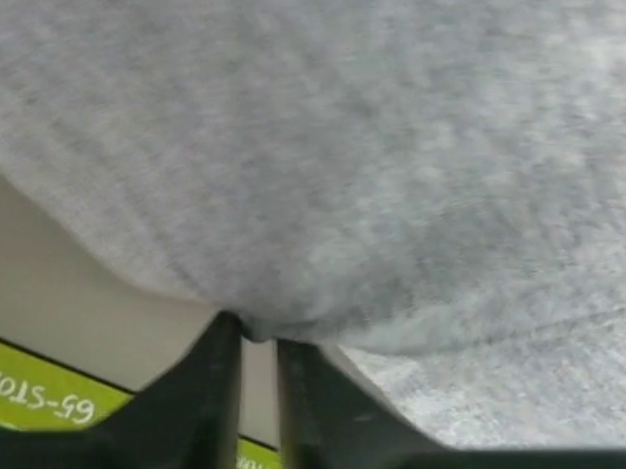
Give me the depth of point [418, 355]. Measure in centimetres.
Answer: Point [418, 355] sits about 15.1 cm away.
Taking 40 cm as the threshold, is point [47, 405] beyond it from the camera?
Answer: No
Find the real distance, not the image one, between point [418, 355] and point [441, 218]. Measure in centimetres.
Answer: It comes to 4.9 cm.
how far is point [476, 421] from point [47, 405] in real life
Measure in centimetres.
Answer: My estimate is 12.3 cm.
